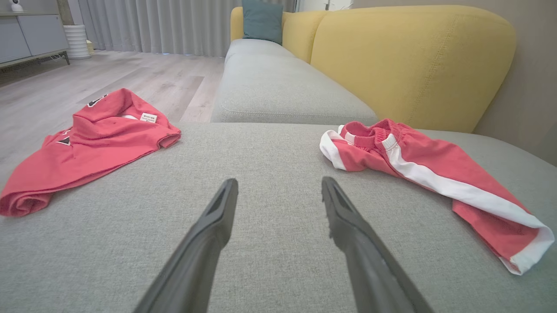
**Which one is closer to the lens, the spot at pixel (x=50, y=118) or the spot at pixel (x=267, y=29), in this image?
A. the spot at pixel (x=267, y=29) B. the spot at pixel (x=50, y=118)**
B

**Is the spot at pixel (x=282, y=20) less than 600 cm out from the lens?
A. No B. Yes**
B

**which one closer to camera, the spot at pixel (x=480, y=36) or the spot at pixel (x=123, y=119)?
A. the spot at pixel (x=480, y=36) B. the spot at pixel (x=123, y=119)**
B

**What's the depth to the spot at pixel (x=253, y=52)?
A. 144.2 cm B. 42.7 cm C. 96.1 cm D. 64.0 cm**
A

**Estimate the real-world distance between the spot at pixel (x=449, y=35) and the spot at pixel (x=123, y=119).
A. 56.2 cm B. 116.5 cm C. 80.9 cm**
C

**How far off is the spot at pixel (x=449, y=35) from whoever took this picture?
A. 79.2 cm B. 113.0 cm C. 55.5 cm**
C

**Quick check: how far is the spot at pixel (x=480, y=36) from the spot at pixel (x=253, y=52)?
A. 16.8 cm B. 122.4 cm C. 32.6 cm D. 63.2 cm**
B

